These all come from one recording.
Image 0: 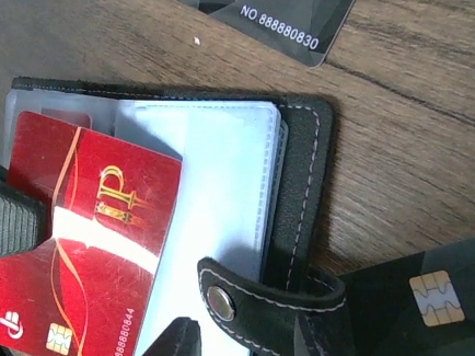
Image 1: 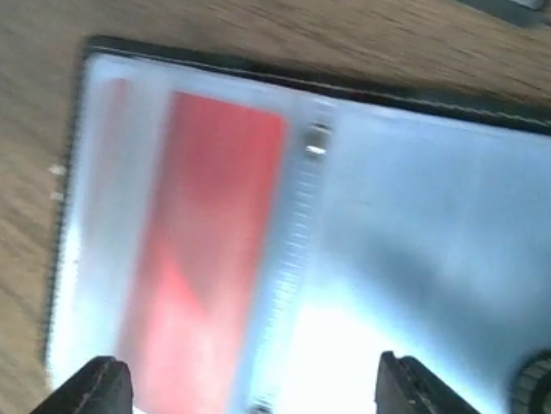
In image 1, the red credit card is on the left.
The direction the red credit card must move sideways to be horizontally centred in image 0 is right.
